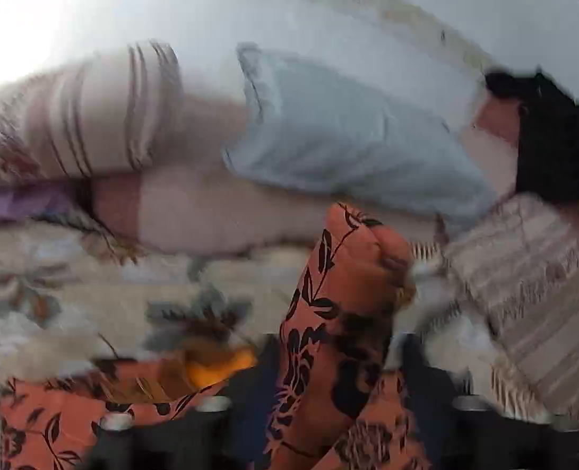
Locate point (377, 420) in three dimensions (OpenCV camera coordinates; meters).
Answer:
(0.099, 0.221, 0.331)

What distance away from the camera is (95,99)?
0.297 m

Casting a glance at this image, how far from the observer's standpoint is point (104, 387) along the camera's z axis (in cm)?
28.0

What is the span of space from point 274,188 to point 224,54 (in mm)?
367

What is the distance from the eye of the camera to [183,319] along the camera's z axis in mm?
408

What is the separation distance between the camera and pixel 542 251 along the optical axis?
0.562 meters

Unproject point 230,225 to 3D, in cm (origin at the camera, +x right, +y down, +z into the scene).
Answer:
(-10.0, -1.6, 54.3)

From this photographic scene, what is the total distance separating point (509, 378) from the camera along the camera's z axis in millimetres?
449

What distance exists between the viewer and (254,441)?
77 mm

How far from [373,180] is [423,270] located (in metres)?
0.255

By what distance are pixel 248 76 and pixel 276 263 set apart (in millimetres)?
369

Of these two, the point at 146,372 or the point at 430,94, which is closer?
the point at 146,372

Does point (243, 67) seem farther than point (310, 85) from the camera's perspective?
Yes

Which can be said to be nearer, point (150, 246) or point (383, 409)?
point (383, 409)

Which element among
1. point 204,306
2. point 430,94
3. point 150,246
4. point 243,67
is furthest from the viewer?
point 430,94

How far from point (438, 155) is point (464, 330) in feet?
1.122

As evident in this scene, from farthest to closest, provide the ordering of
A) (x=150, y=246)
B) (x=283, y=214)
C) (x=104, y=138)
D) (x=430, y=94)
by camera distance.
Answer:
(x=430, y=94) → (x=283, y=214) → (x=150, y=246) → (x=104, y=138)

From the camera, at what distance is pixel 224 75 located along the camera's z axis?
0.677 meters

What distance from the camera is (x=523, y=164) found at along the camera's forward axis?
2.194 feet

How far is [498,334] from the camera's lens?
523 millimetres

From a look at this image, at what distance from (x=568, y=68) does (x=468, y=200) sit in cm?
70.4

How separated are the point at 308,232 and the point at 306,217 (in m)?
0.026

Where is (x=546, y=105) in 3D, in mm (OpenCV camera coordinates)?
(675, -375, 629)
